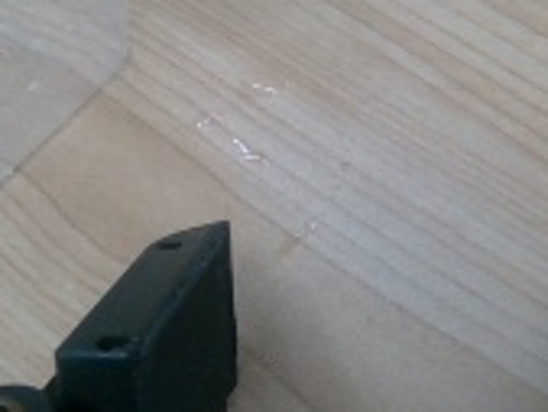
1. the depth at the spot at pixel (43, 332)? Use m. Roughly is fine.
0.11 meters
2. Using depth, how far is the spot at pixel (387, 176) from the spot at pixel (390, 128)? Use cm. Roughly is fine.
1 centimeter
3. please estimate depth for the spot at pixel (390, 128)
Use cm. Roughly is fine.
13 centimeters
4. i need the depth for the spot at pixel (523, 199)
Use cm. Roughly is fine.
12 centimeters
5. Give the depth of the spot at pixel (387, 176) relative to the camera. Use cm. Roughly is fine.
12 centimeters
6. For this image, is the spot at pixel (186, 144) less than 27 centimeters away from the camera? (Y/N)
Y
